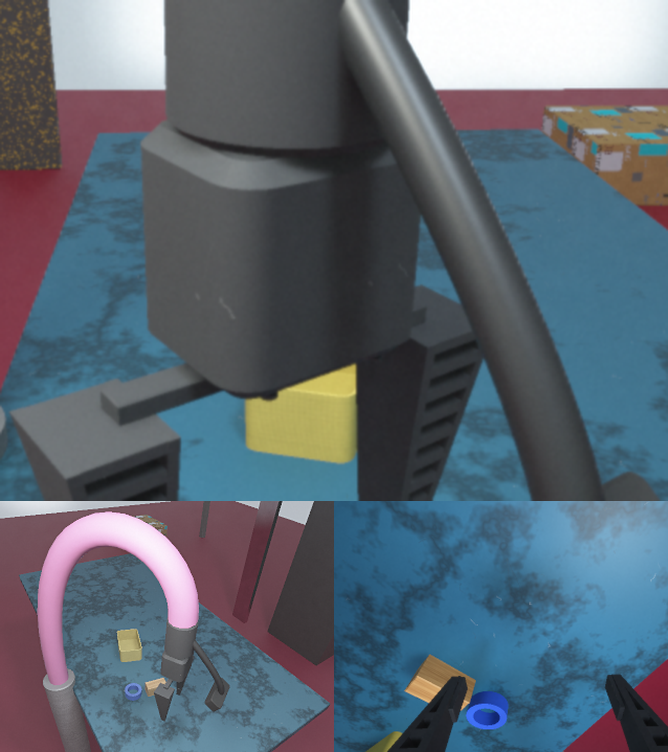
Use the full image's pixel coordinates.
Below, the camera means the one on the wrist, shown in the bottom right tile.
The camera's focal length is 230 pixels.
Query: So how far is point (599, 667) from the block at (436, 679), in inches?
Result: 6.9 inches
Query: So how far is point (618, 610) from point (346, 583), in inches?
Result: 9.8 inches
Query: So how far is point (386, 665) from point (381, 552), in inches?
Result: 5.1 inches
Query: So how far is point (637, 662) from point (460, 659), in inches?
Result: 7.7 inches
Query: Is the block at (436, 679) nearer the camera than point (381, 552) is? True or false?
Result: false
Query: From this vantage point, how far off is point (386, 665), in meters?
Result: 0.276 meters
